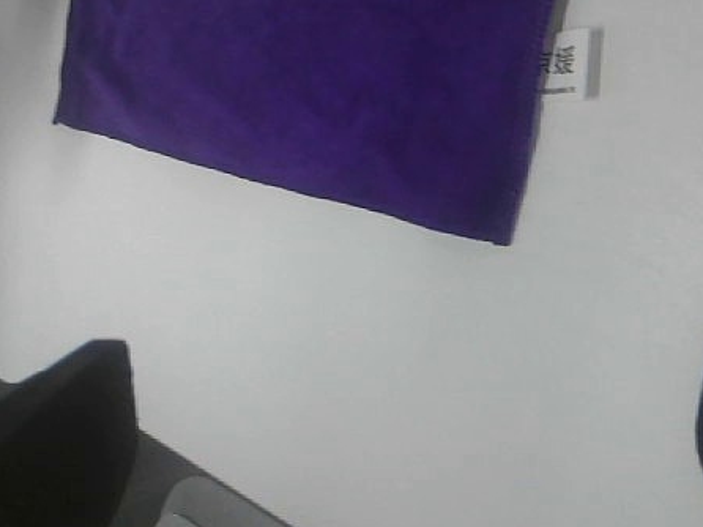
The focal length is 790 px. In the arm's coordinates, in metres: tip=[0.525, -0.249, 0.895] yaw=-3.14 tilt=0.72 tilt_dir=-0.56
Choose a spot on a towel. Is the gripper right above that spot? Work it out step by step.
Towel: pixel (319, 11)
Where the gripper would land: (689, 290)
Gap right in the image ~ -0.156 m
Gap up in the image ~ 0.103 m
Image right, in the arm's axes = (cos(yaw), sin(yaw)) = (cos(-3.14), sin(-3.14)) = (-1.000, -0.002)
Image up, in the arm's axes = (-sin(yaw), cos(yaw)) = (0.002, -1.000)
Move = gap right * image right + gap up * image up = -0.156 * (-1.000, -0.002) + 0.103 * (0.002, -1.000) = (0.156, -0.103) m
Target = tip + move = (0.525, -0.249) + (0.156, -0.103) = (0.681, -0.352) m
Length of the move = sqrt(0.156**2 + (-0.103)**2) = 0.187 m
Lined up (within 0.02 m)? 0.187 >= 0.02, so no
